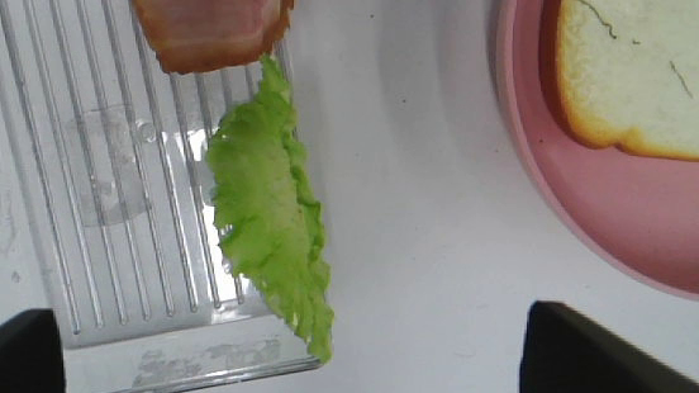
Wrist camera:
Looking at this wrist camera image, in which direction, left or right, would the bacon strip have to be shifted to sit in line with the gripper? right
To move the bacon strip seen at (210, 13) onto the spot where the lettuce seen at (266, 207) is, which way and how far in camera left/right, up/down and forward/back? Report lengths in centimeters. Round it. right: 2, down: 8, forward: 1
